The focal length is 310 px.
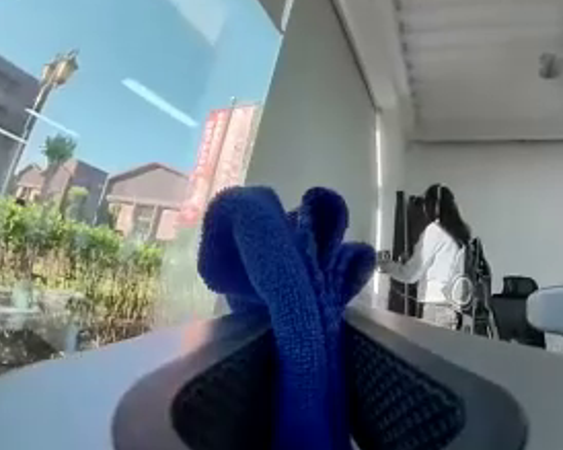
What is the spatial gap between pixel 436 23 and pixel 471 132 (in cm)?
163.4

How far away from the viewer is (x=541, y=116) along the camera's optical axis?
2.61m

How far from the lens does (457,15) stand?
1.73m

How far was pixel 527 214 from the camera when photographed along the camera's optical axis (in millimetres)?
2795

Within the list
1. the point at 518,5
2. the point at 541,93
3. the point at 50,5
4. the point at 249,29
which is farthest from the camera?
the point at 541,93

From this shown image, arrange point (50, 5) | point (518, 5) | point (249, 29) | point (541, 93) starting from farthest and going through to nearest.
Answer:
point (541, 93), point (518, 5), point (249, 29), point (50, 5)

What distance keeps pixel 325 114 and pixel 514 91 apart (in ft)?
7.51

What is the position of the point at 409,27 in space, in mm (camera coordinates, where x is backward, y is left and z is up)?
(-1976, -998, 1511)

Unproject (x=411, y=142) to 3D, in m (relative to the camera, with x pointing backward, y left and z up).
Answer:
(-3.488, -1.588, 0.965)

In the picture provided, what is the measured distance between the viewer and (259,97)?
1113mm

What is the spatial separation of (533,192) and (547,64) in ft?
5.47

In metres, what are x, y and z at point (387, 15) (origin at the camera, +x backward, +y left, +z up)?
(-1.715, -0.709, 1.399)

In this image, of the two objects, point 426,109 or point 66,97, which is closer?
point 66,97

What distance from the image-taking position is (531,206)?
278.1 centimetres

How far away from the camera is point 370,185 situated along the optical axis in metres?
2.56

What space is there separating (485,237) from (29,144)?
3621 mm

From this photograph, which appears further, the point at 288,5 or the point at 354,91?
the point at 354,91

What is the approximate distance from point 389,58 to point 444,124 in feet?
5.14

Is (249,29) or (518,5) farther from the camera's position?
(518,5)

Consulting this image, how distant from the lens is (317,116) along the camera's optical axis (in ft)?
4.95

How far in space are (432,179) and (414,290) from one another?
6.473ft

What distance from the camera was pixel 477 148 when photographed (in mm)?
3132

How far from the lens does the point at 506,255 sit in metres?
2.84
